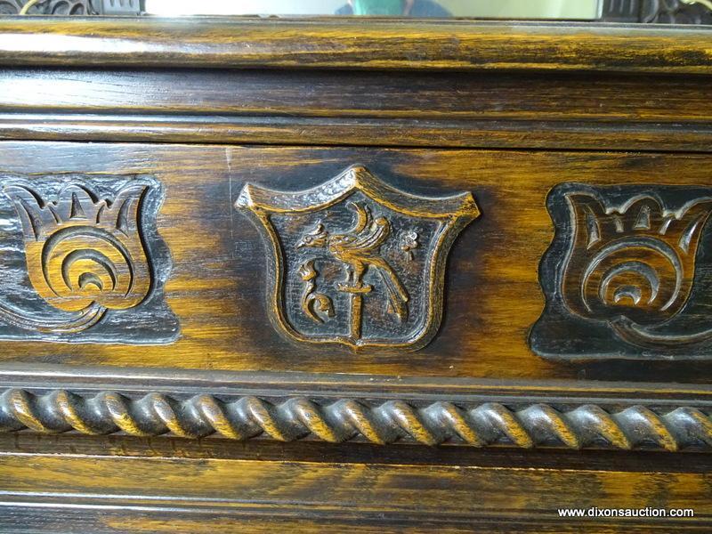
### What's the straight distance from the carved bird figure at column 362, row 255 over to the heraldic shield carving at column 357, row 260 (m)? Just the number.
0.003

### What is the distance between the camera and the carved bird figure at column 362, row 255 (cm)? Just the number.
41.1

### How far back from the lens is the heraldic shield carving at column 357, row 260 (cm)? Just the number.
41.2

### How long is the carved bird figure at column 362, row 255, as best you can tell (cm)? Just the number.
6.0

